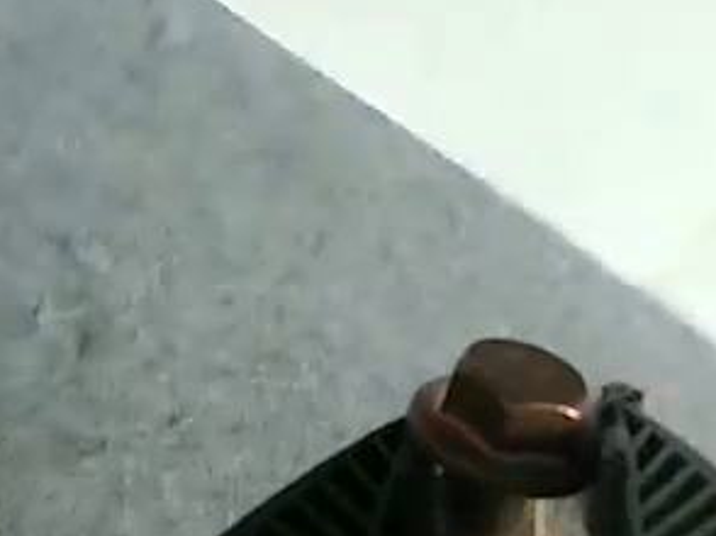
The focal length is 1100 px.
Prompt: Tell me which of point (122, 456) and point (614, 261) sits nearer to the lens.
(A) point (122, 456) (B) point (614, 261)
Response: A

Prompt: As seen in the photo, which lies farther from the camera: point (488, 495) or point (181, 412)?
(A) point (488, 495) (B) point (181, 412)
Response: B

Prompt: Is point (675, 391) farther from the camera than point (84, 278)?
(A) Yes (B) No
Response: A

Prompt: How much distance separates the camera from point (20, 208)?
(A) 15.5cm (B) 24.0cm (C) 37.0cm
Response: C

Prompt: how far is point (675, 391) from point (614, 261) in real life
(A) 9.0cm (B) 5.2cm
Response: A

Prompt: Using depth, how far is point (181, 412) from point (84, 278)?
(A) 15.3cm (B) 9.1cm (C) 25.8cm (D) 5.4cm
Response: D

